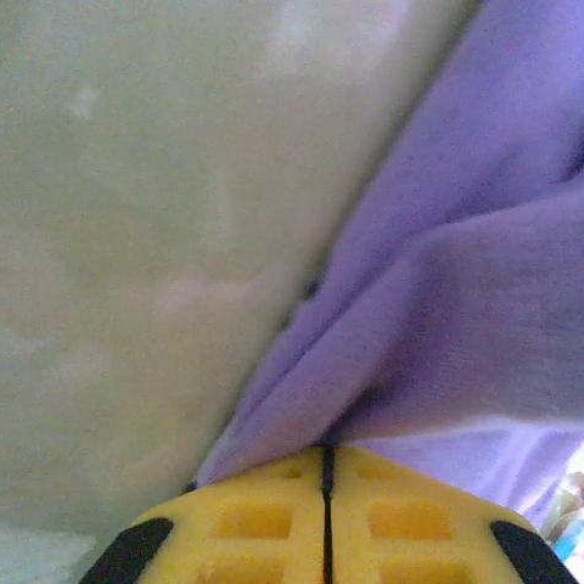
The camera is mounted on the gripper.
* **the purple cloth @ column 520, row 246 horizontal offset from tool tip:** Right: 3 centimeters
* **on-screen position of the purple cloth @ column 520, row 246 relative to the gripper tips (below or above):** Above
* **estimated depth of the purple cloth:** 8 centimeters
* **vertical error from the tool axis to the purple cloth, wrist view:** Up: 4 centimeters
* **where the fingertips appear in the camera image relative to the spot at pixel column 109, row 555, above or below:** Above
